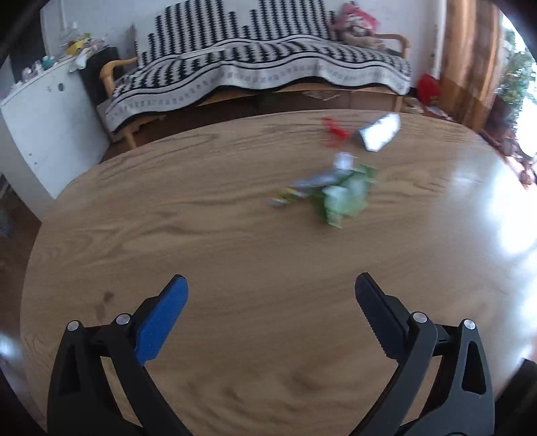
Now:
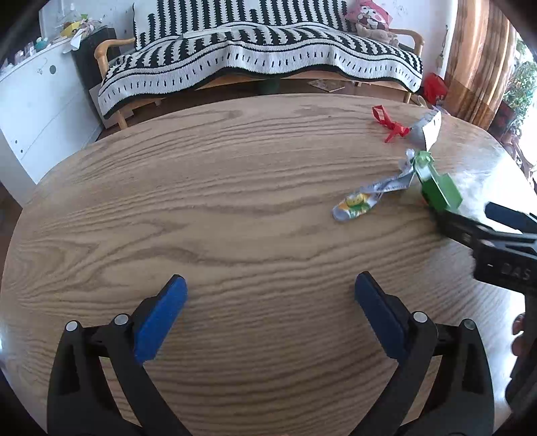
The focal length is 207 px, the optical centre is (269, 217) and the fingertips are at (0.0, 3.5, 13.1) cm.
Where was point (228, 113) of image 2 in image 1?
[211, 136]
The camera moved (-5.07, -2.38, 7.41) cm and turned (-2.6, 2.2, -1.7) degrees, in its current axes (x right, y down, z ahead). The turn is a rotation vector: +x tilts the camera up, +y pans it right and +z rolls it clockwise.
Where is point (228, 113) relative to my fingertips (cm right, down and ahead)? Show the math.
Same point in image 1: (211, 136)
Lens distortion: too large to triangulate
Estimated depth ≈ 22.2 cm
Right of the camera ≈ -4.9 cm
Down from the camera ≈ -12.5 cm
From the fingertips = (right, down, depth) - fingertips = (-4.9, -12.5, 22.2) - (0.0, 3.5, 13.1) = (-4.9, -16.0, 9.1) cm
Between the fingers? no
